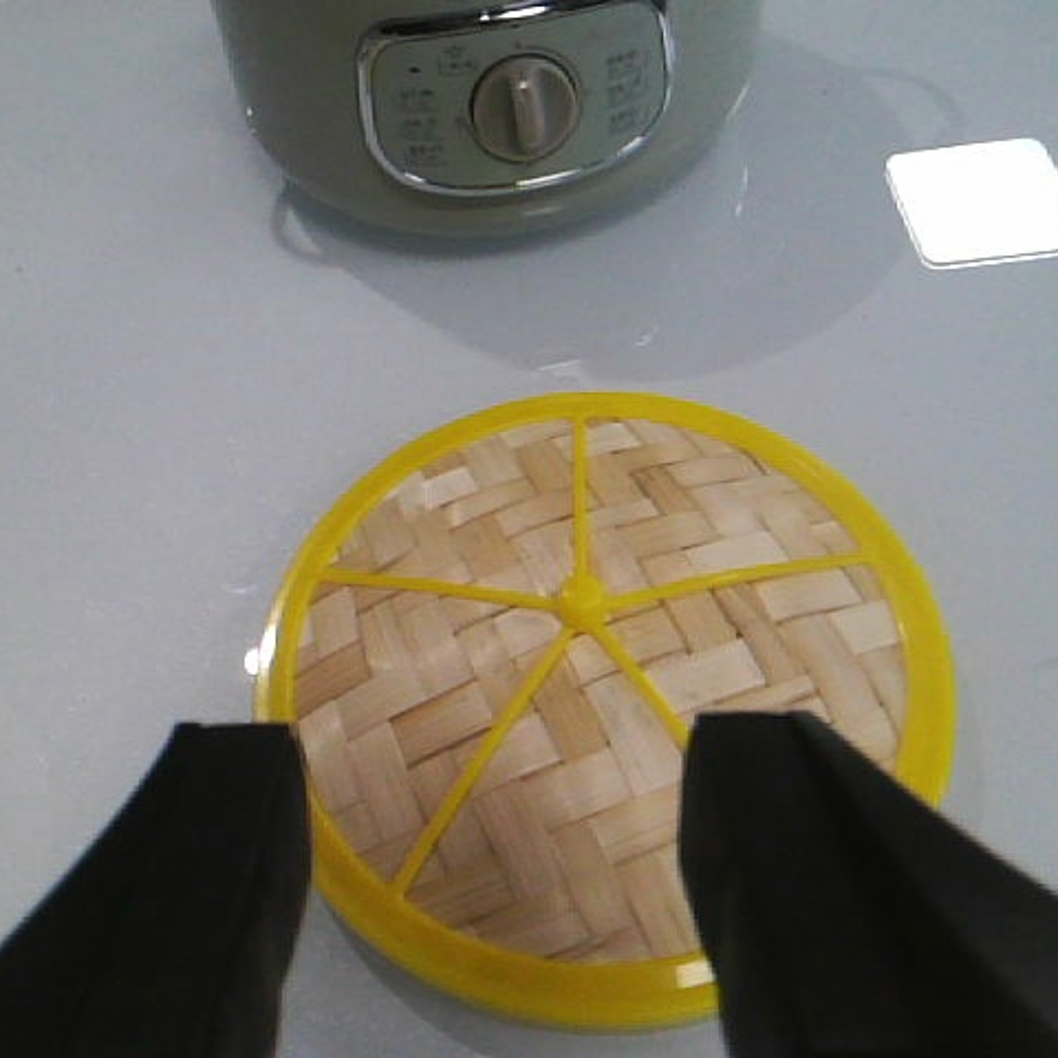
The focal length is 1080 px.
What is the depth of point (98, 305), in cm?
50.4
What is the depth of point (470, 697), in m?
0.337
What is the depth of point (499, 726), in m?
0.331
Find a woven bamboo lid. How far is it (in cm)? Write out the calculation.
Location: (569, 574)
Endpoints: (347, 921), (830, 471)
Apparent size = √((830 − 347)² + (921 − 471)²) = 660 px
Real size ≈ 21.8 cm
Distance = focal length × real size / apparent size = 1080 × 21.8 / 660 = 35.7 cm
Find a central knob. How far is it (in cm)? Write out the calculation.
Location: (525, 109)
Endpoints: (472, 121), (576, 95)
Apparent size = √((576 − 472)² + (121 − 95)²) = 107 px
Real size ≈ 4.1 cm
Distance = focal length × real size / apparent size = 1080 × 4.1 / 107 = 41.4 cm
